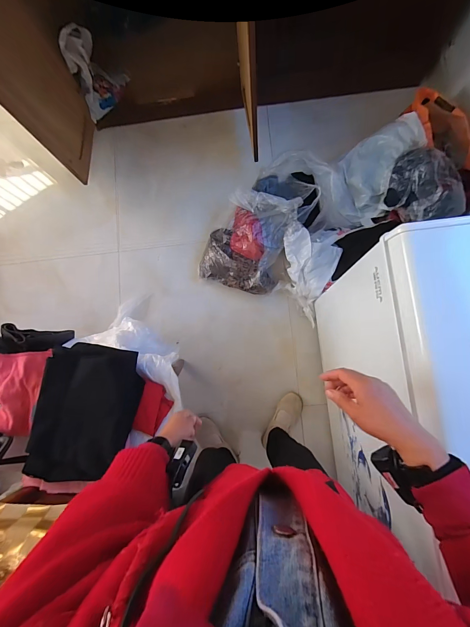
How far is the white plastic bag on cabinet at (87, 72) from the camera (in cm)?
132.0
